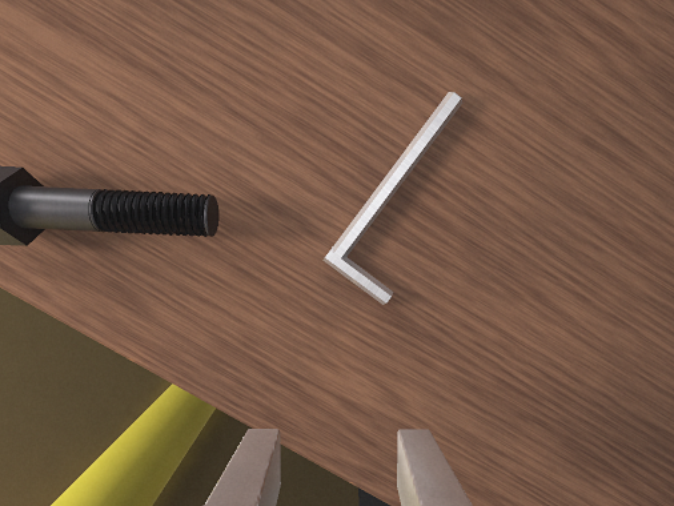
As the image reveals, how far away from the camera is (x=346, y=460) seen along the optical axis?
0.588ft

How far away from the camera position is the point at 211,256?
17.2 centimetres

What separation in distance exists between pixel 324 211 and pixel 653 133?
0.131 meters

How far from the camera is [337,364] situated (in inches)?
6.91

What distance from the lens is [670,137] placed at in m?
0.166

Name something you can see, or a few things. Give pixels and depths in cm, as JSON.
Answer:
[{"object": "bolt", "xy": [25, 208], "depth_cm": 15.1}, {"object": "hex key", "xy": [382, 199], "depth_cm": 16.4}]

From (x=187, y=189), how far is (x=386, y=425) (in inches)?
5.02

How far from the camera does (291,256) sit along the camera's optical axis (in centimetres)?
17.2

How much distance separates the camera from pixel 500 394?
176 mm

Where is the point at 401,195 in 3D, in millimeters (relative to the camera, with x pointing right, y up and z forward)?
(26, 23, 169)

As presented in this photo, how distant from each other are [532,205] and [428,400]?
0.090 metres

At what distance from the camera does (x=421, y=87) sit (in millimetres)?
165

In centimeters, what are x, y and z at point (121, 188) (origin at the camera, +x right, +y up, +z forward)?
(-8.5, 2.5, 17.0)

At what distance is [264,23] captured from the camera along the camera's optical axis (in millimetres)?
164

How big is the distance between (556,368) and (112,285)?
18.7cm
